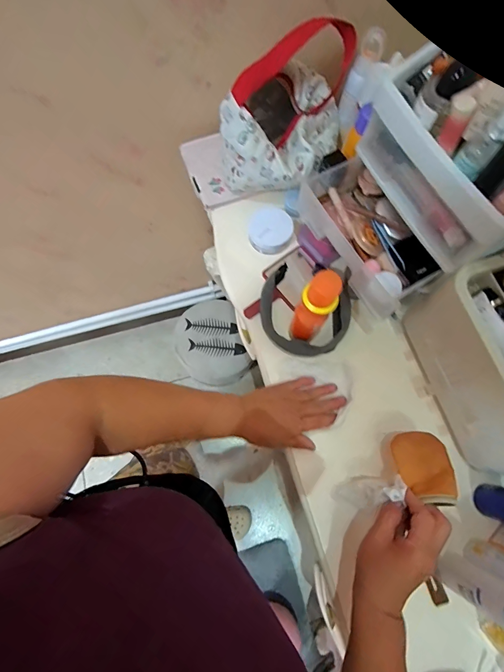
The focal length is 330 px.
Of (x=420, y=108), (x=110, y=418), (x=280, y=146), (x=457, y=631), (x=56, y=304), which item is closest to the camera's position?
(x=110, y=418)

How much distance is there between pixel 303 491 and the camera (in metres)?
0.465

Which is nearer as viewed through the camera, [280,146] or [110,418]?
[110,418]

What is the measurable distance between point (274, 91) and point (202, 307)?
0.672m

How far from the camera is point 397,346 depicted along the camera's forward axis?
53.1 centimetres

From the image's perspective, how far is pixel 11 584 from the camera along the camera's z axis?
166 millimetres

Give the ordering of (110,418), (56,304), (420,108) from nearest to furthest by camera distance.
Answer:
1. (110,418)
2. (420,108)
3. (56,304)

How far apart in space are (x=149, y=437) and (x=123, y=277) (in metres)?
0.844

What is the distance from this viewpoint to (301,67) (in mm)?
544

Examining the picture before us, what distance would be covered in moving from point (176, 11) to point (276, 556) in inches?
54.44

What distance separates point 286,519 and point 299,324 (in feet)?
3.137

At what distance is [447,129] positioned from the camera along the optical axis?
1.121ft

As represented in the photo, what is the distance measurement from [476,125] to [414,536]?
430 millimetres

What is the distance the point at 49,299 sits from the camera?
1085 mm

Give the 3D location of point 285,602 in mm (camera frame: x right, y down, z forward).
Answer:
(106, 849, 1050)

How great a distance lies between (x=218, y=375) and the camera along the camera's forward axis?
43.32 inches

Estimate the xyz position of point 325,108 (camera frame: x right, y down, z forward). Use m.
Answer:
(0.123, -0.381, 0.553)

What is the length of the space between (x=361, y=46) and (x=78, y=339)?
1.190m

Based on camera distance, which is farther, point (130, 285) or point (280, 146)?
point (130, 285)

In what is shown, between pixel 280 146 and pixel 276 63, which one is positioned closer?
pixel 276 63

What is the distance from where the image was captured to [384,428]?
539mm

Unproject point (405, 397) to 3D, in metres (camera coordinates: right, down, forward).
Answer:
(0.244, 0.098, 0.525)

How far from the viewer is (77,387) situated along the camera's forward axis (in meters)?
0.312
